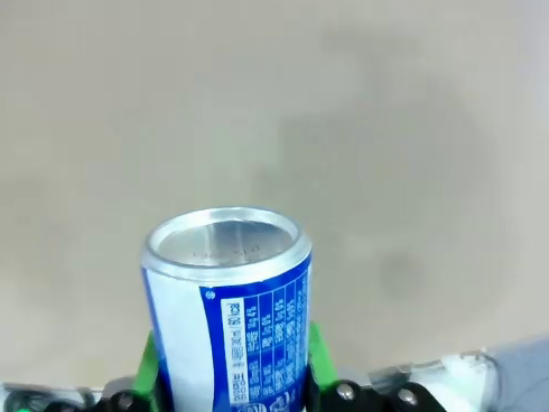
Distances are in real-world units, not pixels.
Point (91, 55) and point (21, 195) sit about 16 centimeters from each other.
The depth of point (124, 25) is 31 centimeters.
The actual distance between point (359, 199) and point (124, 25) is close to 26 centimeters.
